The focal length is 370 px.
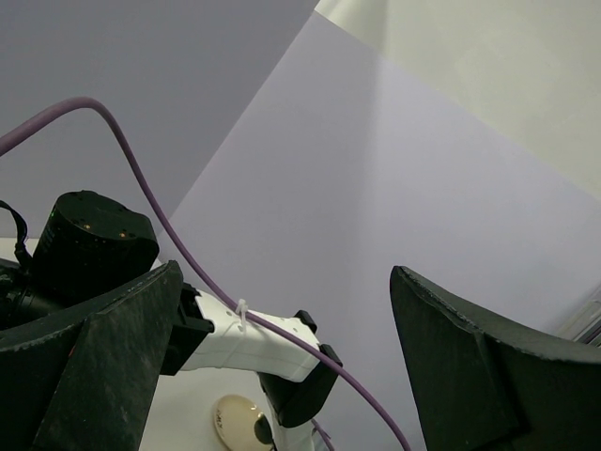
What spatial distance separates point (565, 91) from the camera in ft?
2.726

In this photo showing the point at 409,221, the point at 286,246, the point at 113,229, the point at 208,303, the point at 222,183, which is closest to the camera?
the point at 113,229

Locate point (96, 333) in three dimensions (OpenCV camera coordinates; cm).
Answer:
(-4.9, 2.5, 8.8)

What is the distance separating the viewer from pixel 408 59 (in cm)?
97.4

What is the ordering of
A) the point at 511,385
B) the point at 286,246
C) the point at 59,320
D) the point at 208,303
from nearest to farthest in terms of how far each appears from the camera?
the point at 511,385 → the point at 59,320 → the point at 208,303 → the point at 286,246

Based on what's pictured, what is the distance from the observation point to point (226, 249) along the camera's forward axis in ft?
3.672

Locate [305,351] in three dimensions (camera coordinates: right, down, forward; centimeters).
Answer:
(0.8, 14.4, 42.7)

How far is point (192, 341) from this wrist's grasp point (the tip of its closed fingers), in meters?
0.205

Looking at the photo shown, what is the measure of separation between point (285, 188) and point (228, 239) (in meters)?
0.238

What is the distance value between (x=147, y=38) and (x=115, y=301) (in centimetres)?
82.0

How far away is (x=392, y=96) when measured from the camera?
3.149 ft

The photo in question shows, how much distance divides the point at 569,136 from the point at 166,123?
0.959 m

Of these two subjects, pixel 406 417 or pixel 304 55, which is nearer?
pixel 406 417

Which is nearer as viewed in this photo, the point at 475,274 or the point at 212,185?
the point at 475,274

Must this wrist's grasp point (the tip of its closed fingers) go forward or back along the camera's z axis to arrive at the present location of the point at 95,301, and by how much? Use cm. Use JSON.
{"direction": "back", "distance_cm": 4.7}

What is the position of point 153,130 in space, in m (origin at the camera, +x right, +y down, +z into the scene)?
(-0.367, -0.247, 0.922)

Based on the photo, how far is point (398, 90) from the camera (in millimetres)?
954

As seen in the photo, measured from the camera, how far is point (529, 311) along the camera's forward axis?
0.808 m

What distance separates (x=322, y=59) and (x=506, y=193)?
608 mm

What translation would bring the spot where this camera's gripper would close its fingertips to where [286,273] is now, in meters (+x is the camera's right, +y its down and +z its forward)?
(-0.029, 0.111, 0.888)

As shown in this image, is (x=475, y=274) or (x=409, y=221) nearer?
(x=475, y=274)

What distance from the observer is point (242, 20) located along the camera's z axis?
0.900 meters

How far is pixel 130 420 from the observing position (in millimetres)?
106

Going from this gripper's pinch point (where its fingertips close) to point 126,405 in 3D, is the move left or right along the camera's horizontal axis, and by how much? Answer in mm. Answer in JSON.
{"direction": "left", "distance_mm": 43}

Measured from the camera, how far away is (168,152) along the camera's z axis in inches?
39.73

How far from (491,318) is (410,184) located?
0.877 metres

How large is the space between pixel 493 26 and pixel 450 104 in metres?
0.222
